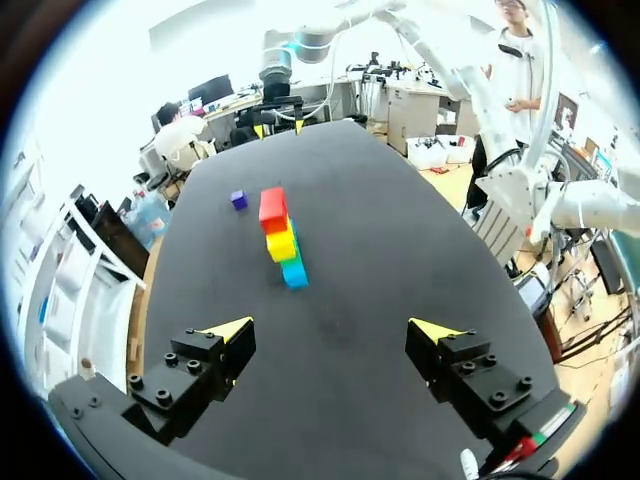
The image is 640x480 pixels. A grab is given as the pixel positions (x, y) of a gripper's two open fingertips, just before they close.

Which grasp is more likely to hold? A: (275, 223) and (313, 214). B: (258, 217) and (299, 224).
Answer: B

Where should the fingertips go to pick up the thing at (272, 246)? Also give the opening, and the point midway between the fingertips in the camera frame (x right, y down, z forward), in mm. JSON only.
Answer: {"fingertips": [[259, 229], [296, 220]], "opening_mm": 54, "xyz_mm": [-70, -28, 280]}

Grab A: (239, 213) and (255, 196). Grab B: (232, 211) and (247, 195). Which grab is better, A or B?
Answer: B

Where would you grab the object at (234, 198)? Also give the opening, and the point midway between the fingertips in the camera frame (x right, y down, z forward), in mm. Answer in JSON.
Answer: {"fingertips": [[231, 206], [250, 199]], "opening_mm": 52, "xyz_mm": [-209, -100, 461]}

